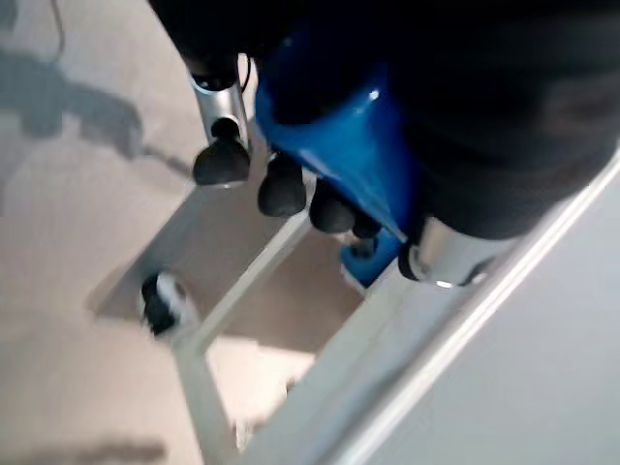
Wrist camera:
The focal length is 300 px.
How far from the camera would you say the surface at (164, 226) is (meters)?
The camera is 0.557m from the surface at (164, 226).
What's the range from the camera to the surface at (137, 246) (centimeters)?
That's 55.5cm.
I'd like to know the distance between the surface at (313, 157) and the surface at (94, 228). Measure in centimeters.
~56.7cm
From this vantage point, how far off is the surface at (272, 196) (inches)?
I'd estimate 4.3in.
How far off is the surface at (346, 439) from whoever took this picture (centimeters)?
Maybe 16.6cm.
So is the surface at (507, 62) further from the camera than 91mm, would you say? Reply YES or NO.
NO.
